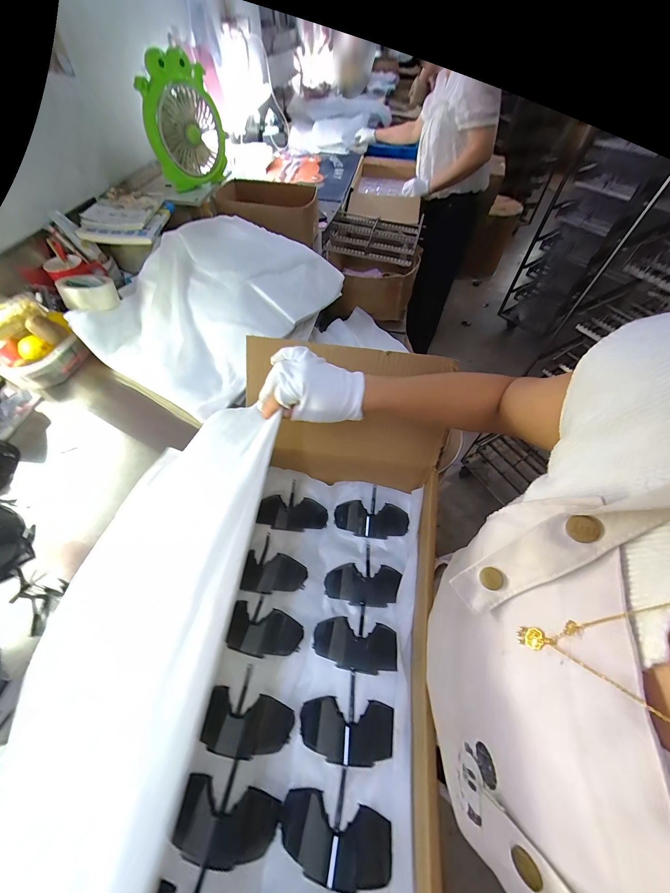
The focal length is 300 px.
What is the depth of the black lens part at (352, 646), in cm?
44.1
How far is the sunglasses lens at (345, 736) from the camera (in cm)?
39.0
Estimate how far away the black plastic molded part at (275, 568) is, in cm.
48.8
